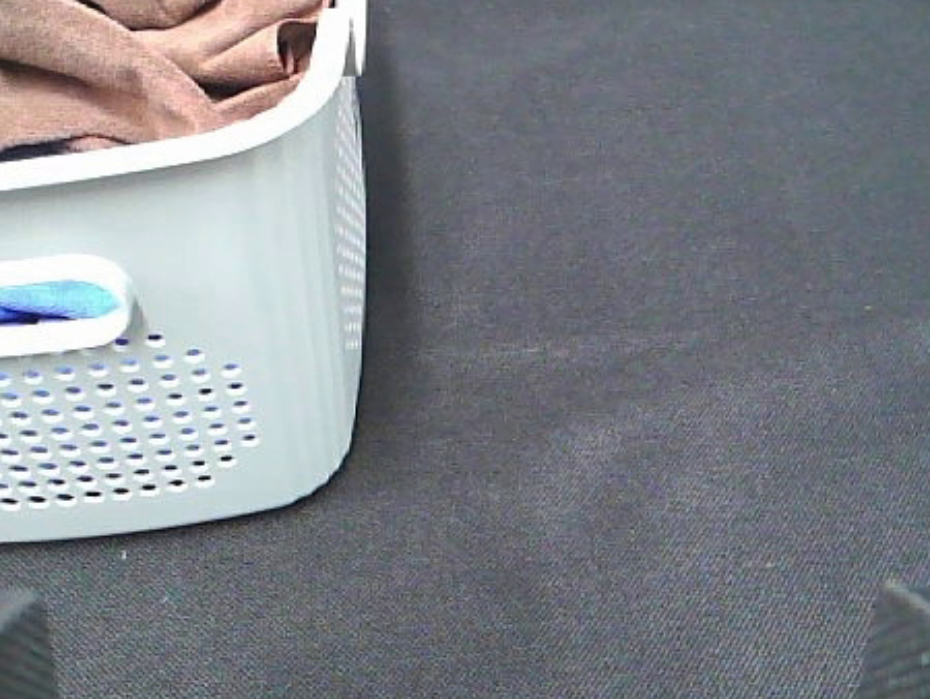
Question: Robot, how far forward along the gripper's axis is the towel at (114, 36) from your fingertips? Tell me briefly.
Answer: Roughly 14.5 in ahead of the tips.

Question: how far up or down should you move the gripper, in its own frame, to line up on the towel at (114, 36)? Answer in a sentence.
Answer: Nudge it 2.3 in up.

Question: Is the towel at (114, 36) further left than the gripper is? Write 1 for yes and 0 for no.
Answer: 1

